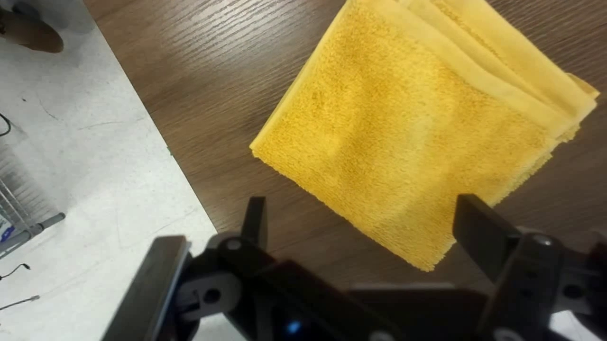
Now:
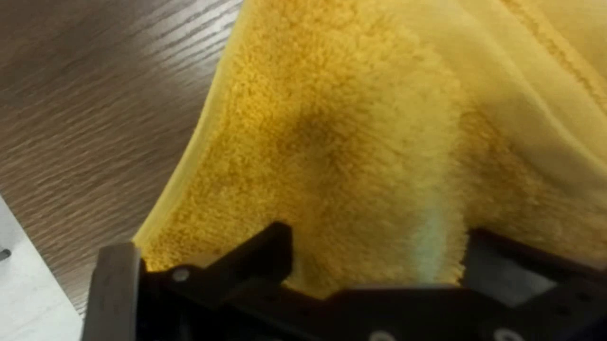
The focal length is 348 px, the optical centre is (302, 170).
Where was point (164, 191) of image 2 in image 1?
[257, 142]
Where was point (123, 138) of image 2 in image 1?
[237, 116]
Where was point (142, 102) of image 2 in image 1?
[247, 99]
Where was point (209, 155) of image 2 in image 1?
[280, 125]
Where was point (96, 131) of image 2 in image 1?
[224, 113]
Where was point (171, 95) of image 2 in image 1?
[262, 96]
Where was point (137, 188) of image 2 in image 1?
[243, 141]
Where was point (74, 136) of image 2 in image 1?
[213, 116]
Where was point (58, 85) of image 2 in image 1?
[207, 91]
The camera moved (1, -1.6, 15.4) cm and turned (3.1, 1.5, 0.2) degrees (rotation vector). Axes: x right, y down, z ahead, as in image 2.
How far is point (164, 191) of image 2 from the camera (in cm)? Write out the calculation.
Match in image 1: (257, 142)
Lens distortion: small
Without the rotation = (257, 142) rotated by (-3.1, -1.5, -0.2) degrees = (248, 161)
Shift in x = 248 − 164 = 84 px
Pixels from centre = 248 − 302 = -54 px
Depth = (focal length × move right − pixels from centre × move ahead) ÷ shift = (348 × 1 − (-54) × 15.4) ÷ 84 = (348 − (-831.6)) ÷ 84 = 1179.6 ÷ 84 = 14.0 cm
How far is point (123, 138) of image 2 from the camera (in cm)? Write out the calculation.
Match in image 1: (237, 116)
Lens distortion: small
Without the rotation = (237, 116) rotated by (-3.1, -1.5, -0.2) degrees = (228, 135)
Shift in x = 228 − 123 = 105 px
Pixels from centre = 228 − 302 = -74 px
Depth = (focal length × move right − pixels from centre × move ahead) ÷ shift = (348 × 1 − (-74) × 15.4) ÷ 105 = (348 − (-1139.6)) ÷ 105 = 1487.6 ÷ 105 = 14.2 cm
